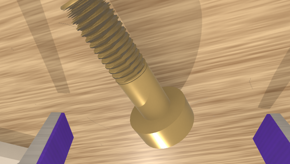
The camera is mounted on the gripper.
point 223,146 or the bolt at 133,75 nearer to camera the bolt at 133,75
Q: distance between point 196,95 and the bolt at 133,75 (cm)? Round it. about 5 centimetres
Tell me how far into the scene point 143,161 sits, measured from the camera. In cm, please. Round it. about 15 centimetres
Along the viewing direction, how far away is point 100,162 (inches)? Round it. about 6 inches
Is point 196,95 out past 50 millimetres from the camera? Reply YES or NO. YES
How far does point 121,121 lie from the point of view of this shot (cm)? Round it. about 12 centimetres
